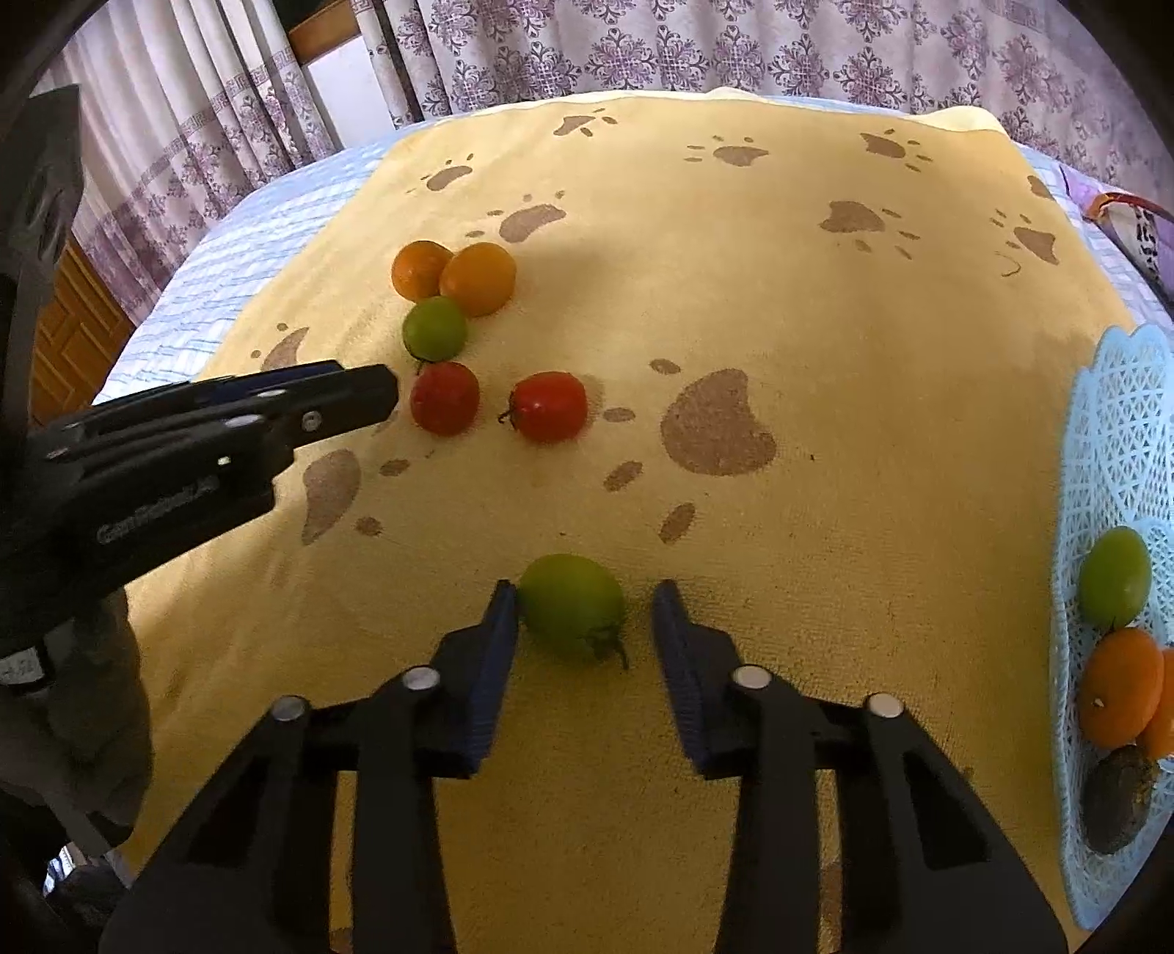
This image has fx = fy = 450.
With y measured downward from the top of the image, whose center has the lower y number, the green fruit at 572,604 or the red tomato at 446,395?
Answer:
the red tomato
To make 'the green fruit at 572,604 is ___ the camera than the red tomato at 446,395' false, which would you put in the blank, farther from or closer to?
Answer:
farther from
